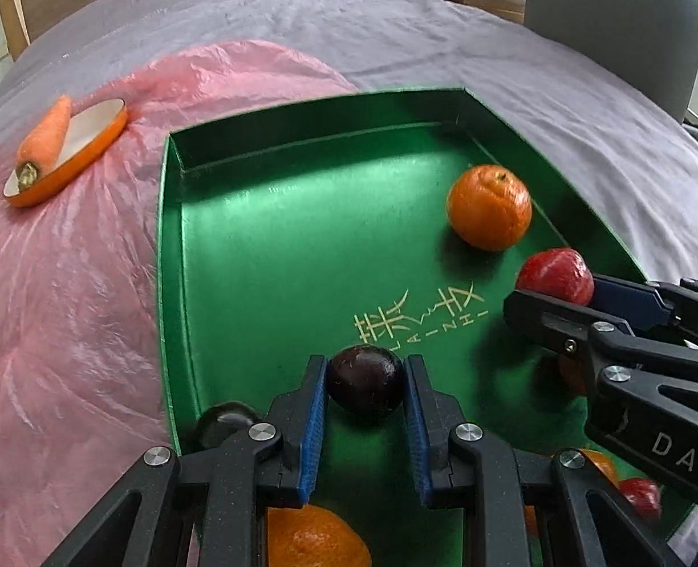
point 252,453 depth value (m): 0.068
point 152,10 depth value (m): 0.663
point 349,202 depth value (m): 0.191
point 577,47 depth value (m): 0.420
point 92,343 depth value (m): 0.136
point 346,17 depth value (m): 0.478
